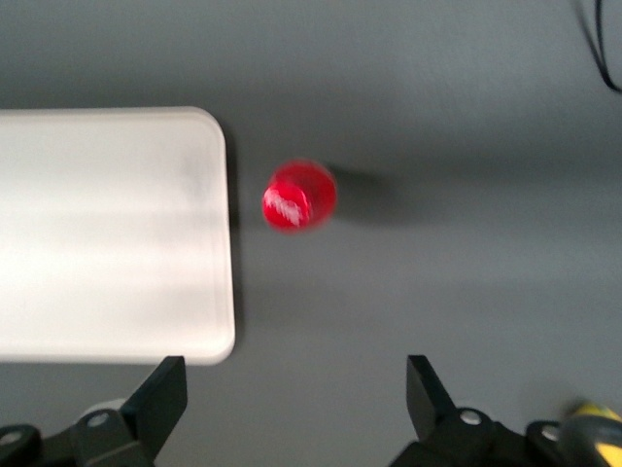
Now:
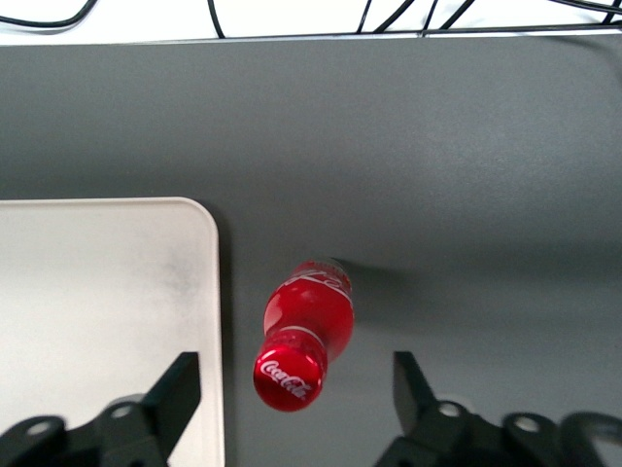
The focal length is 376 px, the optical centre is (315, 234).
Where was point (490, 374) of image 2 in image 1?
[448, 260]
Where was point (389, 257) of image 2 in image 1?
[368, 162]
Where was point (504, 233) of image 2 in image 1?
[465, 143]
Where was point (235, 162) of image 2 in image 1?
[239, 79]
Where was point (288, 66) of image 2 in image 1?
out of view
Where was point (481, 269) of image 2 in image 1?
[445, 174]
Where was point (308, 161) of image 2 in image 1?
[302, 79]
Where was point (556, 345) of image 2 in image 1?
[502, 237]
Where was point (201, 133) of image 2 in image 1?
[208, 52]
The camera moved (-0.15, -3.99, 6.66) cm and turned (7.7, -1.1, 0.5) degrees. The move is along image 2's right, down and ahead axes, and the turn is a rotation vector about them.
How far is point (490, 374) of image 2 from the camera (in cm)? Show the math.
Same point in image 1: (448, 260)
Lens distortion: small
Without the rotation = (448, 260) rotated by (-7.7, 1.1, -0.5) degrees = (459, 311)
Disparity in y = 311 - 374 = -63 px
Pixels from centre = 311 - 234 = 77 px
Depth = (focal length · move down - pixels from centre · move ahead) / disparity = (376 · (-3.99) - 77 · 6.66) / (-63) = (-1500.24 - 512.82) / (-63) = -2013.06 / (-63) = 32.0 cm
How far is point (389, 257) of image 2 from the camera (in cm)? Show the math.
Same point in image 1: (368, 162)
Lens distortion: small
Without the rotation = (368, 162) rotated by (-7.7, 1.1, -0.5) degrees = (374, 213)
Disparity in y = 213 - 257 = -44 px
Pixels from centre = 213 - 234 = -21 px
Depth = (focal length · move down - pixels from centre · move ahead) / disparity = (376 · (-3.99) - (-21) · 6.66) / (-44) = (-1500.24 - (-139.86)) / (-44) = -1360.38 / (-44) = 30.9 cm
